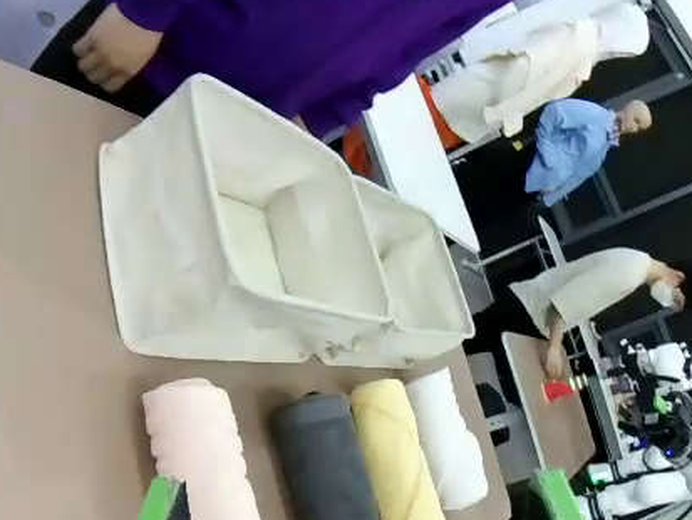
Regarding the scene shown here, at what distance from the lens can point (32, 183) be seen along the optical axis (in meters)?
0.482

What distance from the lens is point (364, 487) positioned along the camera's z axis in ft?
1.936

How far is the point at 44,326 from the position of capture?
43.5 centimetres

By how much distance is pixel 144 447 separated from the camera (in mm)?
471

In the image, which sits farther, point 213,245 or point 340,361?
point 340,361

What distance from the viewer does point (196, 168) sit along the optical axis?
485 millimetres

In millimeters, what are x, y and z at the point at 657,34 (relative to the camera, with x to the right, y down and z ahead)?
(2647, -1997, 4528)

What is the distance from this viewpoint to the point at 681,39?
437.3 centimetres

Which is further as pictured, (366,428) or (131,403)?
(366,428)

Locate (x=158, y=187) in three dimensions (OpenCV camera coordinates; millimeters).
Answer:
(-164, -66, 514)

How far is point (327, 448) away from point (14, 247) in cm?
35.0

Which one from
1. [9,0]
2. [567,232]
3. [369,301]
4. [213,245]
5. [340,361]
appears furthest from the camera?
[567,232]

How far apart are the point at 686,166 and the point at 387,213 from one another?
434.6 centimetres

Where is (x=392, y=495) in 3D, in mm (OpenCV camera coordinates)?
(57, 283, 695)

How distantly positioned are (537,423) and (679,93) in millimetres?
3762

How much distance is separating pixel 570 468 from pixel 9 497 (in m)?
2.223

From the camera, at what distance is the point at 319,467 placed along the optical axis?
1.876ft

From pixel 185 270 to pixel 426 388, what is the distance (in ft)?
1.653

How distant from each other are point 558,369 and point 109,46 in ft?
7.321

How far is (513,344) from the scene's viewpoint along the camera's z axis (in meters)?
2.127

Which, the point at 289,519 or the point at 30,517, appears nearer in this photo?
the point at 30,517

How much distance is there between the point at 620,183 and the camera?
4613mm

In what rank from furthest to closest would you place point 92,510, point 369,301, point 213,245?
point 369,301, point 213,245, point 92,510
